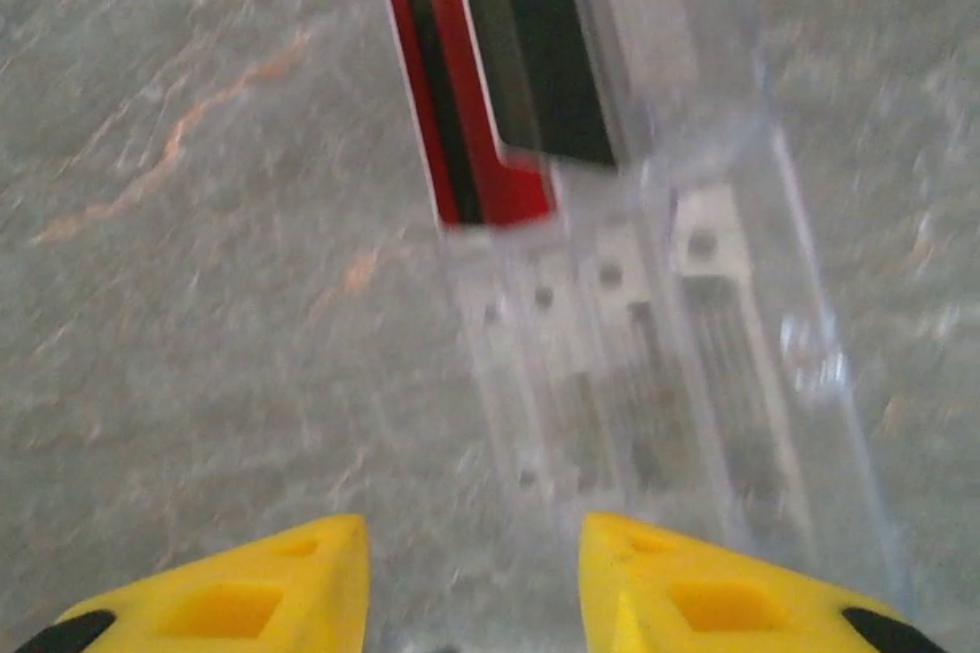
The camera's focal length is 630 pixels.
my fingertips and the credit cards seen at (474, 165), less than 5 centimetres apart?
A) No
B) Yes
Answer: A
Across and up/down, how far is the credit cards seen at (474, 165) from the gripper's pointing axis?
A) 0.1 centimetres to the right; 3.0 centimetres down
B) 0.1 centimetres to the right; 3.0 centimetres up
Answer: B
